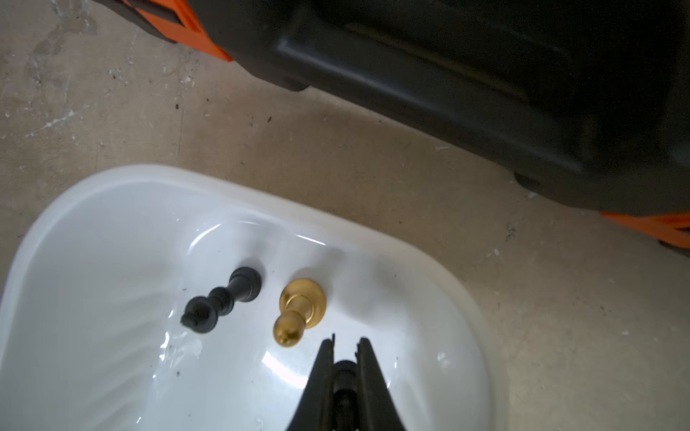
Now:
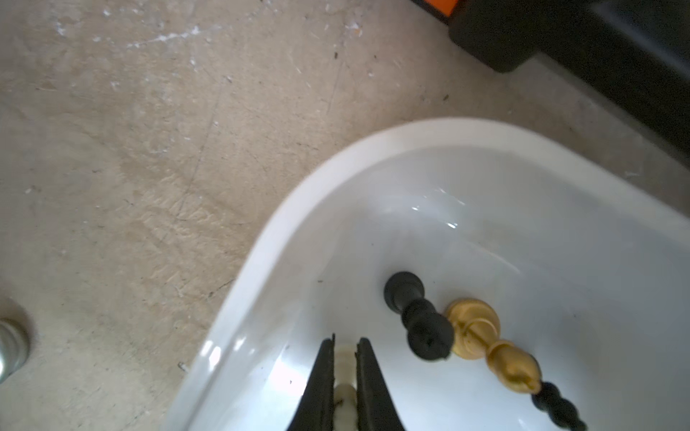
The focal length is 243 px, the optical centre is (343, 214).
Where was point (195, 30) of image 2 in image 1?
[71, 113]
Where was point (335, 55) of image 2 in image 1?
[177, 106]
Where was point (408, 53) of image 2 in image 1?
[233, 90]
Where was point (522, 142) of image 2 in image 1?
[176, 176]
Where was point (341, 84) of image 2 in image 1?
[185, 128]
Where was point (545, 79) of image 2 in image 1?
hidden
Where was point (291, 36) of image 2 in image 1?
[141, 99]
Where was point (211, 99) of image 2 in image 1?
[91, 163]
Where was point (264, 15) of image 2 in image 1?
[118, 89]
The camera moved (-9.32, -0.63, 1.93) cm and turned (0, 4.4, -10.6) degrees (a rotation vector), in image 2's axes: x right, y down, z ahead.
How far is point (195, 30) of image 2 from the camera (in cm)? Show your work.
Same point in image 1: (71, 113)
Lens distortion: small, but non-square pixels can throw off triangulation
Depth by eye ≈ 11.6 cm
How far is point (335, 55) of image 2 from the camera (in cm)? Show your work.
Same point in image 1: (177, 106)
Lens distortion: small, but non-square pixels can throw off triangulation
Depth by eye ≈ 11.7 cm
